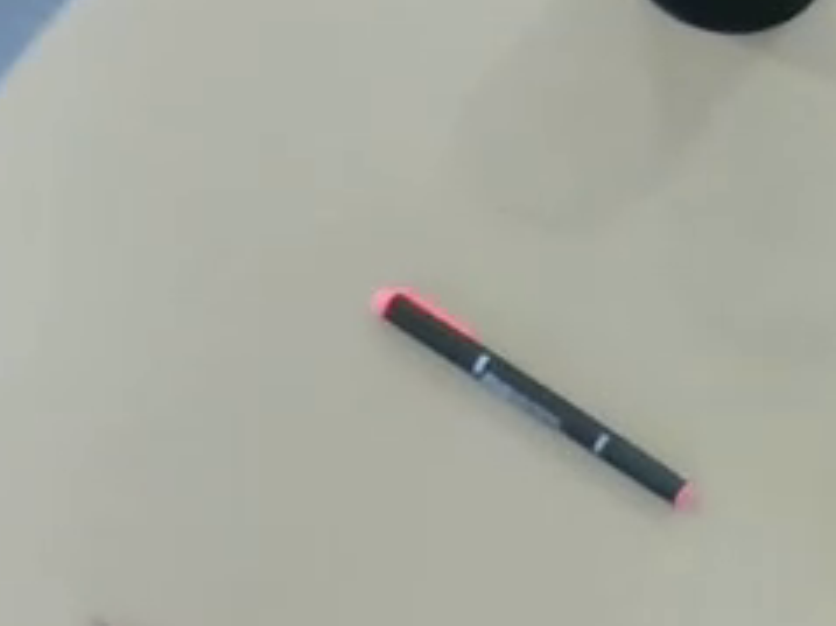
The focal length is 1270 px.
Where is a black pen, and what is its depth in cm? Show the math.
Position in the image: (418, 316)
Opposite edges: (377, 292), (693, 499)
Span in pixels = sqrt((693 - 377)**2 + (499 - 292)**2) = 378 px
Physical span ~ 13.9 cm
Distance = focal length * physical span / span in pixels = 1270 * 13.9 / 378 = 46.7 cm
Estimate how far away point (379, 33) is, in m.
0.51
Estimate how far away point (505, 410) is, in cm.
46.2
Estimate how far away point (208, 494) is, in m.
0.47
